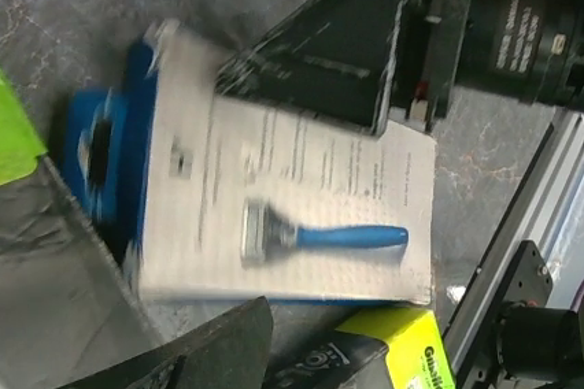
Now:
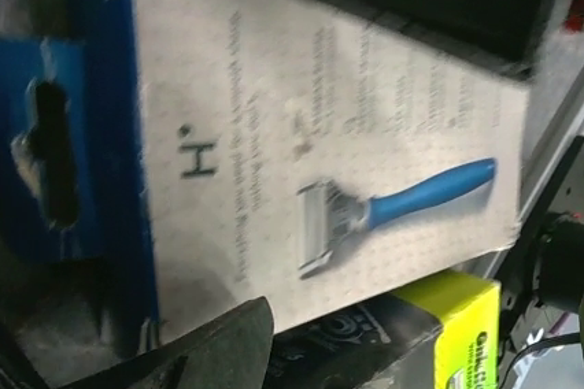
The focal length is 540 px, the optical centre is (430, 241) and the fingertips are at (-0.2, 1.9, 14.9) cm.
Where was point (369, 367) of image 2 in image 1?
[336, 381]
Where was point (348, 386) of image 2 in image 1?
out of view
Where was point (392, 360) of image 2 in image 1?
[352, 374]
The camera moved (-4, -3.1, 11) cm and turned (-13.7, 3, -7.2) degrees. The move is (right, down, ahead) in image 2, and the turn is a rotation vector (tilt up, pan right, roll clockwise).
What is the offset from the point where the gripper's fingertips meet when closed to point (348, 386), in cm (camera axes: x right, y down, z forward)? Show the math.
Same point in image 1: out of view, so can't triangulate
Estimated depth ≈ 17.3 cm
Right of the camera = (x - centre x) × depth / focal length = (348 - 430) × 17.3 / 540 = -2.6 cm
Down from the camera = (y - centre y) × depth / focal length = (386 - 241) × 17.3 / 540 = 4.6 cm
From the fingertips = (right, down, depth) - fingertips = (-2.6, 4.6, 17.3) - (-0.2, 1.9, 14.9) = (-2.4, 2.7, 2.4) cm
Would closing now pinch that exact spot? no
